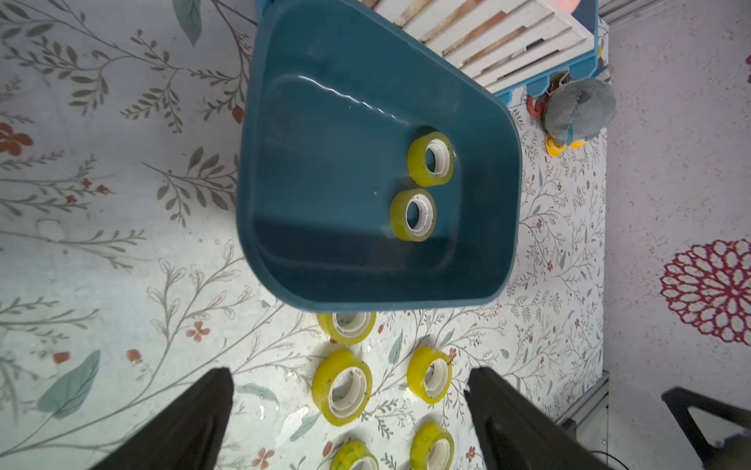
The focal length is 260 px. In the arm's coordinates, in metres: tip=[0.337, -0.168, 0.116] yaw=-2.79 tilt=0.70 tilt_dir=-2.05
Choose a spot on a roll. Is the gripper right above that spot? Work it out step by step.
Roll: pixel (340, 400)
Where the gripper would land: (273, 302)
Gap right in the picture ~ 0.053 m
Gap up in the picture ~ -0.083 m
Picture right, in the arm's axes = (cos(yaw), sin(yaw)) = (cos(-2.79), sin(-2.79)) = (-0.939, -0.344)
Picture up, in the arm's axes = (-sin(yaw), cos(yaw)) = (0.344, -0.939)
Move = gap right * picture right + gap up * picture up = 0.053 * (-0.939, -0.344) + (-0.083) * (0.344, -0.939) = (-0.078, 0.060) m
Goal = tip + move = (0.337, -0.168) + (-0.078, 0.060) = (0.259, -0.108) m
Distance to move = sqrt((-0.078)**2 + 0.060**2) = 0.098 m
Lined up (within 0.02 m)? 0.098 >= 0.02, so no
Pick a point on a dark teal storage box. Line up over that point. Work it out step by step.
Dark teal storage box: pixel (353, 90)
Where the gripper would land: (273, 302)
Gap right in the picture ~ 0.064 m
Gap up in the picture ~ 0.158 m
Picture right, in the arm's axes = (cos(yaw), sin(yaw)) = (cos(-2.79), sin(-2.79)) = (-0.939, -0.344)
Picture up, in the arm's axes = (-sin(yaw), cos(yaw)) = (0.344, -0.939)
Move = gap right * picture right + gap up * picture up = 0.064 * (-0.939, -0.344) + 0.158 * (0.344, -0.939) = (-0.006, -0.170) m
Goal = tip + move = (0.337, -0.168) + (-0.006, -0.170) = (0.331, -0.338) m
Distance to move = sqrt((-0.006)**2 + (-0.170)**2) = 0.170 m
Lined up before the move (within 0.02 m)? 0.170 >= 0.02, so no
